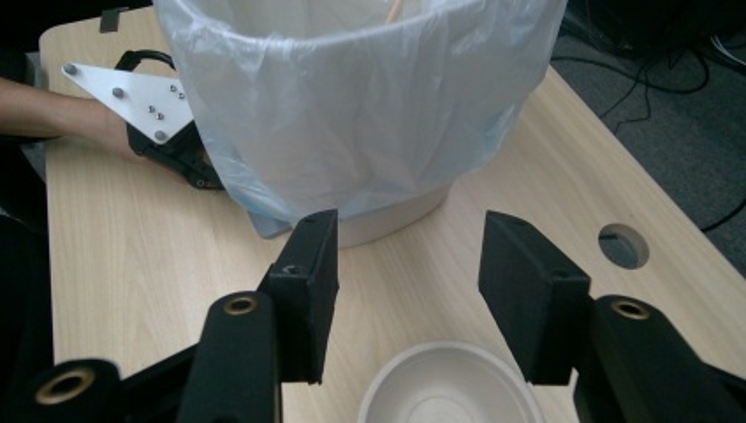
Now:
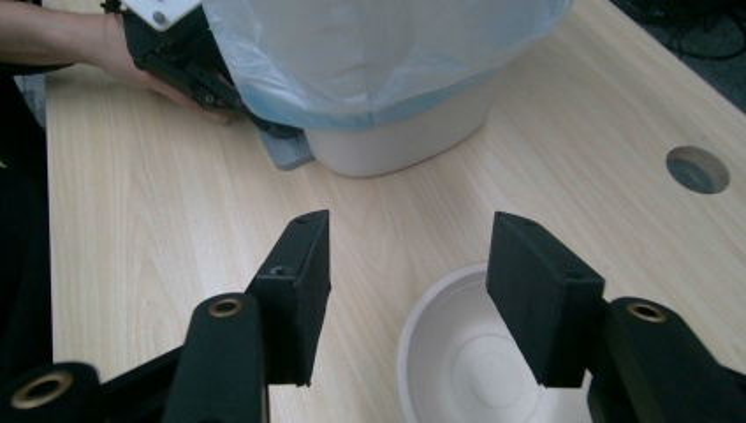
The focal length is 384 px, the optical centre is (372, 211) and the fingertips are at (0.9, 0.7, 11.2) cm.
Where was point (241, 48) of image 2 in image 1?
[230, 162]
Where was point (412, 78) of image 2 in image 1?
[373, 199]
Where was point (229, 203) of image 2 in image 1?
[216, 270]
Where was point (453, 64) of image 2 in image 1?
[406, 189]
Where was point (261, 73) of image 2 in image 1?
[247, 182]
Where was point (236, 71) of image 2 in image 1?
[226, 179]
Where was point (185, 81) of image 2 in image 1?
[179, 169]
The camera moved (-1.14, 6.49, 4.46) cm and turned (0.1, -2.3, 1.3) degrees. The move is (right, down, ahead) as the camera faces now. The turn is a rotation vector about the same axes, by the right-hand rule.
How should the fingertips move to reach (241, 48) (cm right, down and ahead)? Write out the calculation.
Same point in image 1: (230, 162)
Lens distortion: small
Without the rotation = (230, 162) rotated by (-0.1, 2.3, -1.3) degrees = (246, 166)
Shift in y = 166 − 48 = 118 px
Pixels from centre = 166 − 211 = -45 px
Depth = (focal length × move down − pixels from centre × move ahead) ÷ shift = (384 × 6.49 − (-45) × 4.46) ÷ 118 = (2492.16 − (-200.7)) ÷ 118 = 2692.86 ÷ 118 = 22.8 cm
Right of the camera = (x − centre x) × depth ÷ focal length = (241 − 372) × 22.8 ÷ 384 = -7.8 cm
Down from the camera = (y − centre y) × depth ÷ focal length = (48 − 211) × 22.8 ÷ 384 = -9.7 cm
Offset = (right, down, depth) − fingertips = (-7.8, -9.7, 22.8) − (0.9, 0.7, 11.2) = (-8.7, -10.4, 11.6) cm
Between the fingers? no
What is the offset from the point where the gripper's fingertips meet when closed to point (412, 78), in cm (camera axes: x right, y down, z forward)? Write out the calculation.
Same point in image 1: (373, 199)
Lens distortion: small
Without the rotation = (373, 199) rotated by (-0.1, 2.3, -1.3) degrees = (388, 199)
Shift in y = 199 − 78 = 121 px
Pixels from centre = 199 − 211 = -12 px
Depth = (focal length × move down − pixels from centre × move ahead) ÷ shift = (384 × 6.49 − (-12) × 4.46) ÷ 121 = (2492.16 − (-53.52)) ÷ 121 = 2545.68 ÷ 121 = 21.0 cm
Right of the camera = (x − centre x) × depth ÷ focal length = (412 − 372) × 21.0 ÷ 384 = 2.2 cm
Down from the camera = (y − centre y) × depth ÷ focal length = (78 − 211) × 21.0 ÷ 384 = -7.3 cm
Offset = (right, down, depth) − fingertips = (2.2, -7.3, 21.0) − (0.9, 0.7, 11.2) = (1.3, -8.0, 9.8) cm
Between the fingers? no
